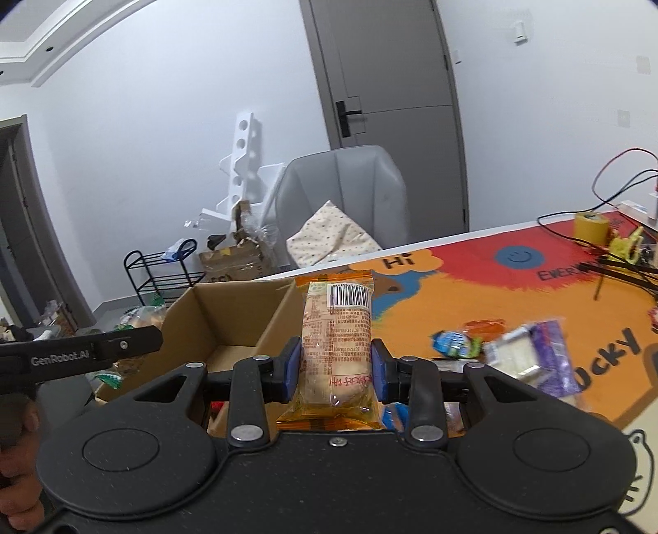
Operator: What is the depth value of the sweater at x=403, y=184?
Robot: I can't tell, because I don't see any sweater.
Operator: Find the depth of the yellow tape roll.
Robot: 43.0 cm from the camera.
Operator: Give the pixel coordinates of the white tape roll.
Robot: I can't find the white tape roll in this picture.
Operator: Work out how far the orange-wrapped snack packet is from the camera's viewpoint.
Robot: The depth is 13.8 cm.
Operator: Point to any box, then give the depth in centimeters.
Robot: x=230, y=312, 37.8 cm
